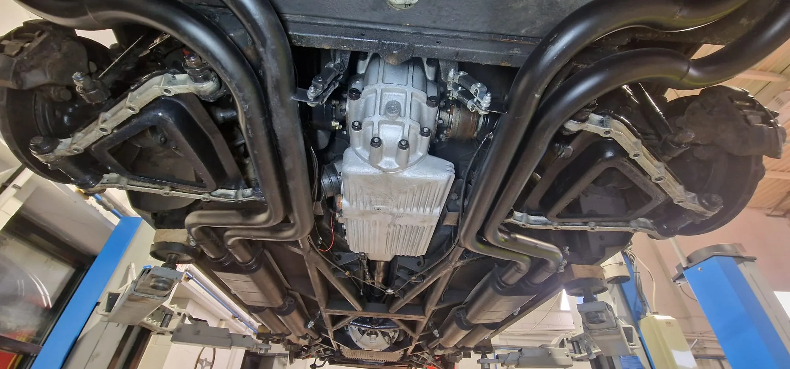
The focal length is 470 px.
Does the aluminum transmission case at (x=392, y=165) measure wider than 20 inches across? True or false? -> False
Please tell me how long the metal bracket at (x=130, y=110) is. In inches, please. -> Approximately 17.4 inches.
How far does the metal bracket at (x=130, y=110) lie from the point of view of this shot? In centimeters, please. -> 107.2 centimeters from the camera.
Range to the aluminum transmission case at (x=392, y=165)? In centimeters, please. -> Its depth is about 112.6 centimeters.
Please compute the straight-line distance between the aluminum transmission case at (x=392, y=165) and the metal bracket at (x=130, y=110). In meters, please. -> 0.612 meters or so.
